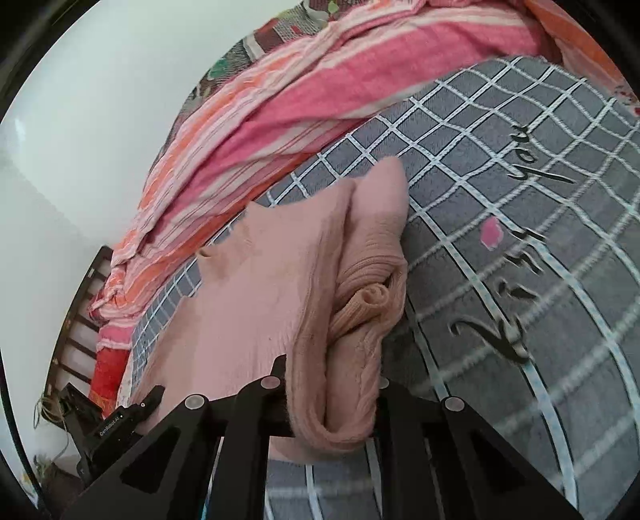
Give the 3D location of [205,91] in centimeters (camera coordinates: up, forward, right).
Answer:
(35.4, 34.4, -23.4)

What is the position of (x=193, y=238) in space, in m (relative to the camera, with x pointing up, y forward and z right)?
(0.066, 0.428, -0.257)

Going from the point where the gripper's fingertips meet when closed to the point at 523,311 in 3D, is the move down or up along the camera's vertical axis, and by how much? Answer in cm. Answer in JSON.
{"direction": "up", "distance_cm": 1.8}

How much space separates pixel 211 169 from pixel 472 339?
0.391m

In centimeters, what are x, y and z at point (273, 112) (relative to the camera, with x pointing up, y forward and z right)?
(21.1, 27.0, -6.8)

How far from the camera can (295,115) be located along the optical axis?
266 mm

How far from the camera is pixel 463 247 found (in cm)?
13.5

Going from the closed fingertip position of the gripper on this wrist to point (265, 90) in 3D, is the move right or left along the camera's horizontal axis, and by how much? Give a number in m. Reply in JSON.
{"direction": "left", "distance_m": 0.080}

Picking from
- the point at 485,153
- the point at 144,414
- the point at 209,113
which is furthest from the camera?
the point at 209,113

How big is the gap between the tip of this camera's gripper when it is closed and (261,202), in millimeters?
239

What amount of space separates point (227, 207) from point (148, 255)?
0.284 metres

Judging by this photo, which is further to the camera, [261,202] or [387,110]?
[261,202]

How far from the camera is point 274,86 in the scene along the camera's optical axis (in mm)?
252

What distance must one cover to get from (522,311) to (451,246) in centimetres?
6.6

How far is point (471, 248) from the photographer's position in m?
0.131

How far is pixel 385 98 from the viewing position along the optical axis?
0.787ft

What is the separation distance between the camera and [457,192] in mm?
160

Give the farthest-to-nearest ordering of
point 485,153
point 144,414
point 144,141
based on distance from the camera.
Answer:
point 144,141
point 144,414
point 485,153

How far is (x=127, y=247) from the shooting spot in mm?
493

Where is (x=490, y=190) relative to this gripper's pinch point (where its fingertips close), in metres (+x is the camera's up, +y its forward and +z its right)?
(0.095, 0.012, 0.118)

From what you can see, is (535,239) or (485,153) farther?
(485,153)

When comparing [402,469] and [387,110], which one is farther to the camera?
[387,110]

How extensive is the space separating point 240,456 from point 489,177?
0.212 m

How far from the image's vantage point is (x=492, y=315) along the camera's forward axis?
10.1cm

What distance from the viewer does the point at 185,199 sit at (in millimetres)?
373

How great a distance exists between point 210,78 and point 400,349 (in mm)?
558

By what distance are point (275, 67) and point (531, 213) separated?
0.359m
